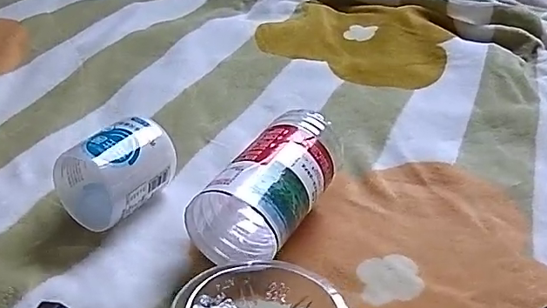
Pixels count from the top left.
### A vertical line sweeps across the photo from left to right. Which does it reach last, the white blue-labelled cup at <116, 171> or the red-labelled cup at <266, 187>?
the red-labelled cup

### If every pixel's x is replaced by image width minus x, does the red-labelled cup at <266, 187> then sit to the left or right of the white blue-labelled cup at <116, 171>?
left

